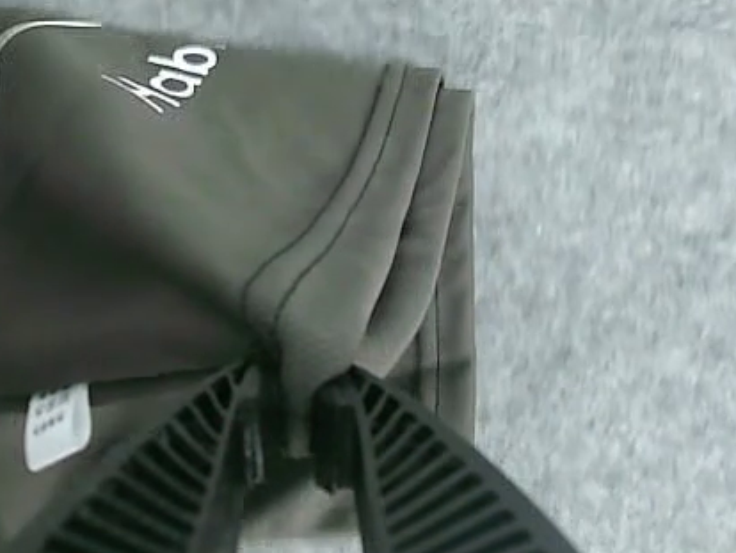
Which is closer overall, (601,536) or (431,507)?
(431,507)

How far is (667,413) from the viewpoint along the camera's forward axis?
10.33 inches

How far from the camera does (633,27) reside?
0.27 m

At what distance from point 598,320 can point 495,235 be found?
1.70 inches

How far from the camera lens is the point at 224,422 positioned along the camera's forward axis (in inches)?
4.44

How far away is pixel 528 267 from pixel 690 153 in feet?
0.22

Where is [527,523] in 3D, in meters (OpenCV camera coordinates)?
(0.018, 0.027, 0.092)

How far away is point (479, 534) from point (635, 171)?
0.666 ft

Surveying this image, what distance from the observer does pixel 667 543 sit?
25.9cm

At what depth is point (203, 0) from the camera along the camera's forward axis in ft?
0.87

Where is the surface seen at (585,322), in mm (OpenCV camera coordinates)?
(71, 15, 263)

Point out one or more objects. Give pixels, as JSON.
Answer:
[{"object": "small white label", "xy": [57, 424]}]

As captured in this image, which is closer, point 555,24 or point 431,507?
point 431,507

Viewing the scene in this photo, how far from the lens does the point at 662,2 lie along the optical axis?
10.79 inches

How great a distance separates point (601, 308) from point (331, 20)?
131 mm

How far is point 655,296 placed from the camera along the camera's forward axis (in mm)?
265

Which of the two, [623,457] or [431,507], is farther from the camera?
[623,457]

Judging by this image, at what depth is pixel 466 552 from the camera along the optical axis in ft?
0.29
